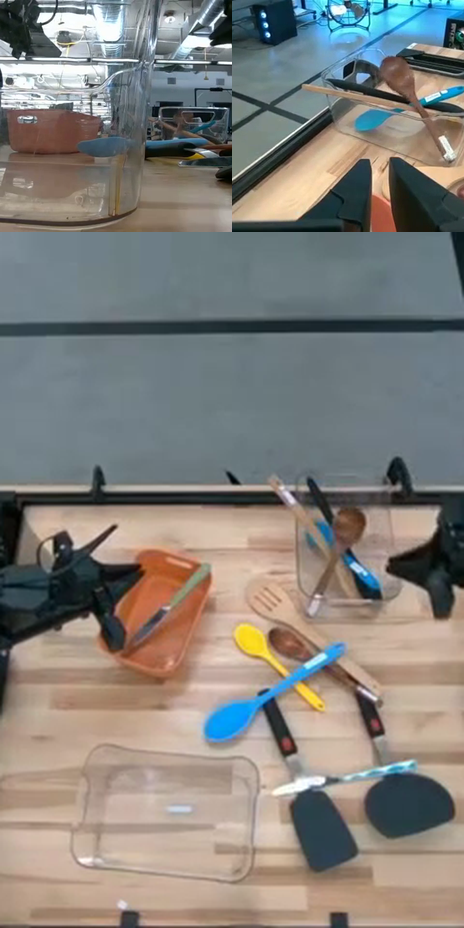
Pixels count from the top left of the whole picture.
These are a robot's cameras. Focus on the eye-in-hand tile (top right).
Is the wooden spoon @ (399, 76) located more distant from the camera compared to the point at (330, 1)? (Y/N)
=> N
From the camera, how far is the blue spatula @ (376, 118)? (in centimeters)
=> The blue spatula @ (376, 118) sits about 47.5 cm away.
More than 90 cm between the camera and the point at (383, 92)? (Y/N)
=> N
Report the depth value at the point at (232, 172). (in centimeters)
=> Roughly 163.1 cm from the viewpoint.
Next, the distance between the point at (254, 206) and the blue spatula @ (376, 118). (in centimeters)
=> Around 23.7 cm.
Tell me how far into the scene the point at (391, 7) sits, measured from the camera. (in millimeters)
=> About 4815 mm from the camera.
